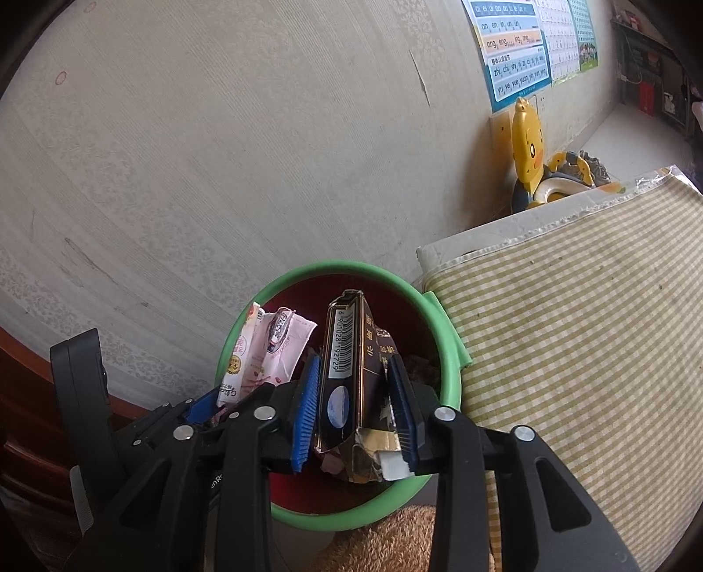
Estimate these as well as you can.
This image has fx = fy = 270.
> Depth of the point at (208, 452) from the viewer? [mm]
approximately 61 mm
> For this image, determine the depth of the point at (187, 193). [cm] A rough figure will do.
approximately 29 cm
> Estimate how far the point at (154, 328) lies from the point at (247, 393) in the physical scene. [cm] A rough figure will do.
approximately 33 cm
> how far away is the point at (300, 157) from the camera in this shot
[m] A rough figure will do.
approximately 0.35 m
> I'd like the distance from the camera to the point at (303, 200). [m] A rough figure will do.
approximately 0.40 m
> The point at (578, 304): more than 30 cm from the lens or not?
no
